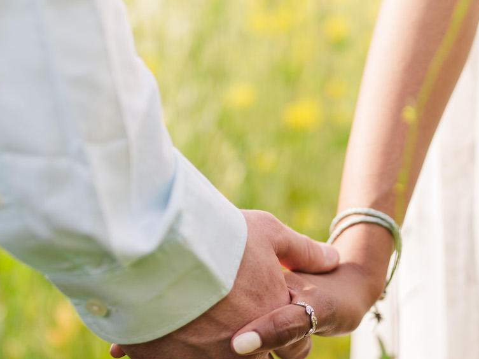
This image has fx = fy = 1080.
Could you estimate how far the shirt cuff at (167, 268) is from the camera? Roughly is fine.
about 58 centimeters

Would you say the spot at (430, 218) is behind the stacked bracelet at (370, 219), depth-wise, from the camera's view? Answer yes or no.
yes

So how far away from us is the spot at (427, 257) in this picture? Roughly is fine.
about 90 centimeters

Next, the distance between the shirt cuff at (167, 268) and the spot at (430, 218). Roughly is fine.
about 35 centimeters

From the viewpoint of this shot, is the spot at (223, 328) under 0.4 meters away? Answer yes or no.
no

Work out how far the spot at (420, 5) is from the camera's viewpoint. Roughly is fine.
about 75 centimeters

